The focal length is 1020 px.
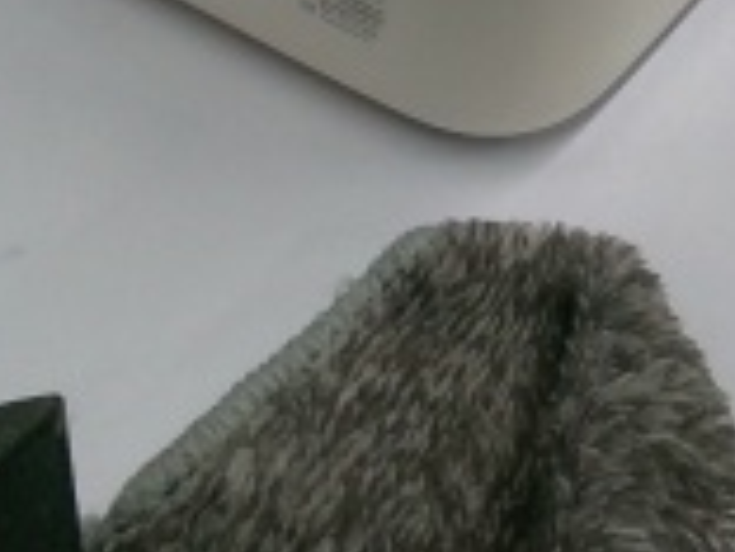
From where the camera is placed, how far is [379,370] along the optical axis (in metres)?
0.167

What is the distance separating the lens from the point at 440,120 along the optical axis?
0.707 ft

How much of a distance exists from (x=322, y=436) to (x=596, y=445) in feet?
0.146

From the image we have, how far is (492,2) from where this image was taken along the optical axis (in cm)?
18.3

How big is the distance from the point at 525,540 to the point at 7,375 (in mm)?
108

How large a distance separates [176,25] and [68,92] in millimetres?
31

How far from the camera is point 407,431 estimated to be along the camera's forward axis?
16.3 cm

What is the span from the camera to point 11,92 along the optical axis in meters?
0.242

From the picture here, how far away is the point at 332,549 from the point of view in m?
0.138

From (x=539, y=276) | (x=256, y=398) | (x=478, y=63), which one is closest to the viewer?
(x=256, y=398)

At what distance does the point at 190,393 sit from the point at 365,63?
0.248 ft

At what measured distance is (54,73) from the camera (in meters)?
0.245

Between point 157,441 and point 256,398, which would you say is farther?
point 157,441

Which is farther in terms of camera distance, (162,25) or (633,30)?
(162,25)

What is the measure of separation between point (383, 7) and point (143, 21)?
8.1 centimetres

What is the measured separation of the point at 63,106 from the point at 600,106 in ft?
0.395

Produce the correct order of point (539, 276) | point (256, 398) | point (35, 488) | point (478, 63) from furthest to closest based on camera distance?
point (478, 63) > point (539, 276) > point (256, 398) > point (35, 488)

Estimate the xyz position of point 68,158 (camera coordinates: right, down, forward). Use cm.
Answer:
(-6.3, -2.5, 22.9)

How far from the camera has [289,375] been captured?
15.9cm

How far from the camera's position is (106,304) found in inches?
8.08

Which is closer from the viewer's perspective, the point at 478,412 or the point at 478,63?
the point at 478,412

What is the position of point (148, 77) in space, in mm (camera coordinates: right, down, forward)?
(-49, -44, 242)

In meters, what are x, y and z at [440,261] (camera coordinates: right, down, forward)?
(0.013, -0.002, 0.177)
